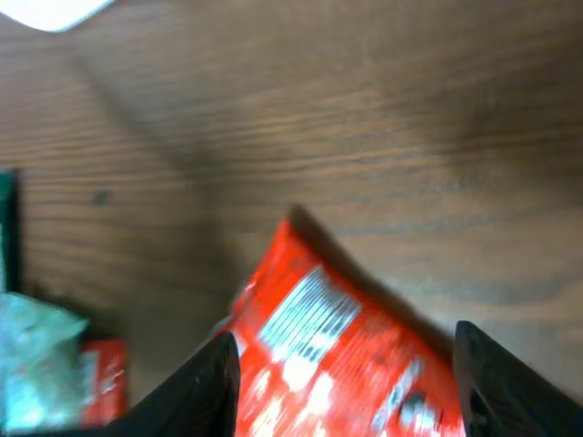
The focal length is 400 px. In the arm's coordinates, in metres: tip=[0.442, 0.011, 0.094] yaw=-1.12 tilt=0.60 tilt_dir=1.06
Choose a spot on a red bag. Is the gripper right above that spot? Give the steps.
Red bag: pixel (344, 376)
Spot straight below the gripper: (414, 298)
Offset right in the picture ≈ -0.027 m
Offset up in the picture ≈ -0.033 m
Picture right, in the arm's axes = (cos(yaw), sin(yaw)) = (cos(-1.12), sin(-1.12)) = (0.436, -0.900)
Picture up, in the arm's axes = (-sin(yaw), cos(yaw)) = (0.900, 0.436)
Move = offset right · picture right + offset up · picture up = -0.027 · (0.436, -0.900) + (-0.033) · (0.900, 0.436) = (-0.041, 0.010) m
Goal = tip + move = (0.442, 0.011) + (-0.041, 0.010) = (0.401, 0.021) m
Length of the move = √((-0.041)² + 0.010²) = 0.042 m
Lined up (within 0.02 m)? 0.042 ≥ 0.02, so no
